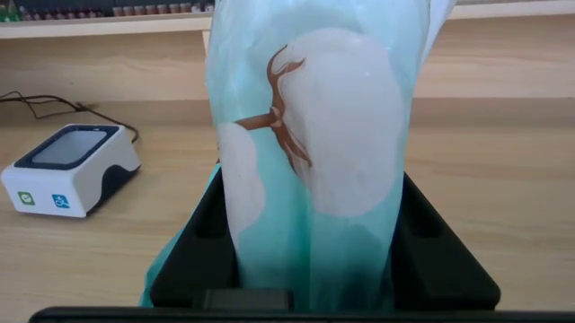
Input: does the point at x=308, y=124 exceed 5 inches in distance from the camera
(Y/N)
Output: N
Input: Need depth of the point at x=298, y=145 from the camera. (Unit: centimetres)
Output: 7.2 centimetres
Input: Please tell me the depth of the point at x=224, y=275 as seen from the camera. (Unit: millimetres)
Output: 70 millimetres
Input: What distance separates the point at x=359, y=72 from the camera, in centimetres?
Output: 6.7 centimetres
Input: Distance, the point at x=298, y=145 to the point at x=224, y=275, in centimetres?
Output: 3.6 centimetres
